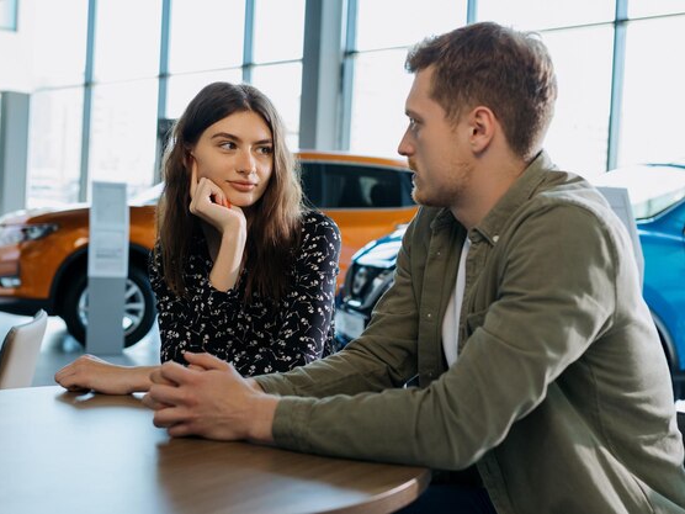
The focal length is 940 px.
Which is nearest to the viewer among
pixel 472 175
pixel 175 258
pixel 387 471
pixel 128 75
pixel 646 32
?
pixel 387 471

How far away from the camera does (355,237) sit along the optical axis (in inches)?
269

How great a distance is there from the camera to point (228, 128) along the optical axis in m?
2.50

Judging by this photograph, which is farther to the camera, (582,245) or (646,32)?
(646,32)

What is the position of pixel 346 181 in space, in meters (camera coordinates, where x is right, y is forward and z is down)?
(0.03, 7.00, -0.56)

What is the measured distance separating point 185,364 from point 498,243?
1122mm

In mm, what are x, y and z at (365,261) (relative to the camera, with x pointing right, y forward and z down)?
(126, 5207, 27)

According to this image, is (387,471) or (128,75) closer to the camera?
(387,471)

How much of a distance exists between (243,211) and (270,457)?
4.25ft

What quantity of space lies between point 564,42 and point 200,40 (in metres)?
5.74

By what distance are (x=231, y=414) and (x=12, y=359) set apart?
0.79m

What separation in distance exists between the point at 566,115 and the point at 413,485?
23.1 feet

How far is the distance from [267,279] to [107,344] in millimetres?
4516

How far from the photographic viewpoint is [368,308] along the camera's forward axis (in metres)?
4.96

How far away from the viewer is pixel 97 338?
6.60 m

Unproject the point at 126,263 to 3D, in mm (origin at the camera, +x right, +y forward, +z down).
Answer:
(-1515, 6613, 43)

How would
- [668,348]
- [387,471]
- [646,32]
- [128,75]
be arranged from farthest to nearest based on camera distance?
[128,75] → [646,32] → [668,348] → [387,471]

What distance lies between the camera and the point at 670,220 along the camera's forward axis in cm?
445

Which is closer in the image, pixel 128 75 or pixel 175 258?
pixel 175 258

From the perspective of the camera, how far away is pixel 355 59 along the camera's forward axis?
33.6 ft

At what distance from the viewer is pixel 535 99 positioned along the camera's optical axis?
160 centimetres

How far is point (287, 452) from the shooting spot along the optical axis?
54.7 inches

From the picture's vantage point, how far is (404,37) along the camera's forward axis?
952cm
